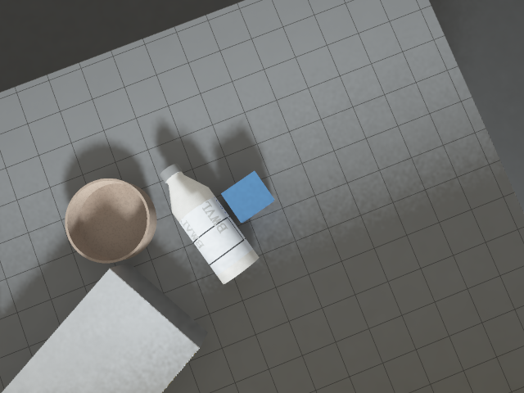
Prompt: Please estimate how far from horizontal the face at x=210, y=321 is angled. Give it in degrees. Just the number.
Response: 0

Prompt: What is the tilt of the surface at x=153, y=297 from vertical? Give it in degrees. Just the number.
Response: 0

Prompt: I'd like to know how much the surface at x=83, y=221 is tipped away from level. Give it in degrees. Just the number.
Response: 1

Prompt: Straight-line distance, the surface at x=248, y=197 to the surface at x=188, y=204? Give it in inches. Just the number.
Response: 3

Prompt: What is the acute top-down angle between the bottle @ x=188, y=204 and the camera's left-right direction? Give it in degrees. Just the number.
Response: 54

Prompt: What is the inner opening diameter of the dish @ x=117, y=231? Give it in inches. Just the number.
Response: 4

